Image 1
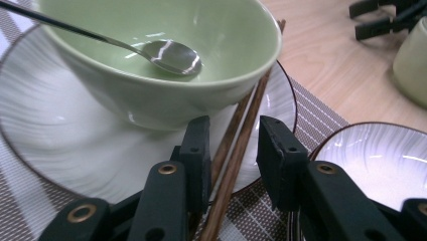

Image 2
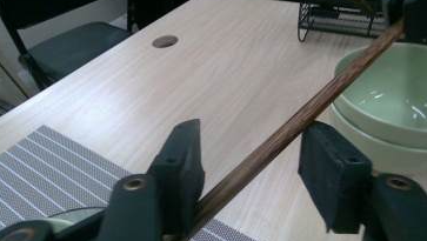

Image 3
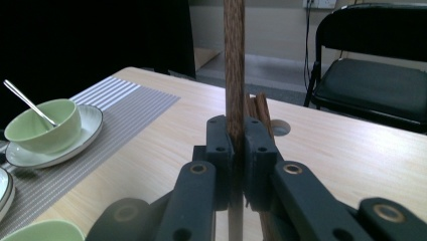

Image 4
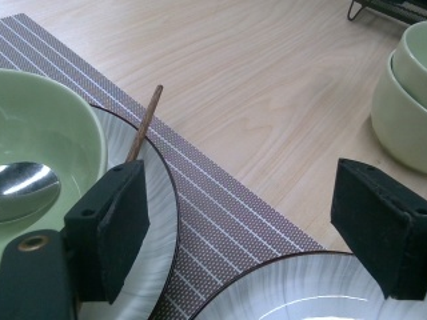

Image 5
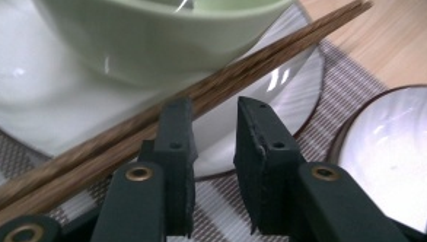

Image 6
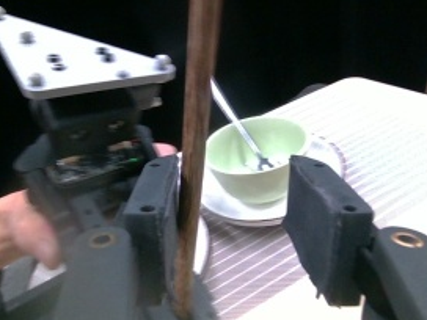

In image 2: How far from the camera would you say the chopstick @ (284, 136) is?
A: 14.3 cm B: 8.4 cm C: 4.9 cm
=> B
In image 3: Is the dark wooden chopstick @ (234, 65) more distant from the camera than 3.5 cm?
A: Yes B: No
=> A
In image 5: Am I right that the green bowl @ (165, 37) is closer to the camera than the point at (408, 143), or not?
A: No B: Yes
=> B
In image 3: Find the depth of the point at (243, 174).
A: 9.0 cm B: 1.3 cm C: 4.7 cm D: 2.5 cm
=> A
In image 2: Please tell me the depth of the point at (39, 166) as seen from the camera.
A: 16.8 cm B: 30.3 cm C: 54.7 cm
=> B
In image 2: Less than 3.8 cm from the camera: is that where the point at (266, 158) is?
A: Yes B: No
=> B
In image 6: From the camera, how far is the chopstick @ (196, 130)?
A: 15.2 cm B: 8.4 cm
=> B
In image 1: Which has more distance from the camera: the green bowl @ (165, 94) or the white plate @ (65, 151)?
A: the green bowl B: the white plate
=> B
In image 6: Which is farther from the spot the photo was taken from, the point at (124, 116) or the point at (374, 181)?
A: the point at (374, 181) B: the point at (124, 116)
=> A
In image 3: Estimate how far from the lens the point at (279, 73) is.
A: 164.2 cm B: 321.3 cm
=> A
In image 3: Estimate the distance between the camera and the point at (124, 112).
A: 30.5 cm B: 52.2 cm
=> B
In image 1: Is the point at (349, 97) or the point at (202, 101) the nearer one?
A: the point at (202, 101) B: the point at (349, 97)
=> A
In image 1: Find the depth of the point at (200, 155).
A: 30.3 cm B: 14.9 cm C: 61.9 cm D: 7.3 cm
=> D
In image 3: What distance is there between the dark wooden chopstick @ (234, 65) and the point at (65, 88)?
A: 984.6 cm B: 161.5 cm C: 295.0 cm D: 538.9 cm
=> B
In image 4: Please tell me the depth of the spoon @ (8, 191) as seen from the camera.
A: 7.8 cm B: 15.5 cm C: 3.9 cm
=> B
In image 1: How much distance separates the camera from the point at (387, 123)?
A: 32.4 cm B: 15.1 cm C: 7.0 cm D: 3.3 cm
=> B
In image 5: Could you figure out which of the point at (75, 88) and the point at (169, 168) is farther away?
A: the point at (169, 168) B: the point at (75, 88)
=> B
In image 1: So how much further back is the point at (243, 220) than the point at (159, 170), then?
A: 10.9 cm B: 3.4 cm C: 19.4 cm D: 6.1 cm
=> D
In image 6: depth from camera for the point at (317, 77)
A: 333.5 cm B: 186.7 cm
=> B
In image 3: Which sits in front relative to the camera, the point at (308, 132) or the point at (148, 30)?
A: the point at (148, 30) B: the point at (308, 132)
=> B
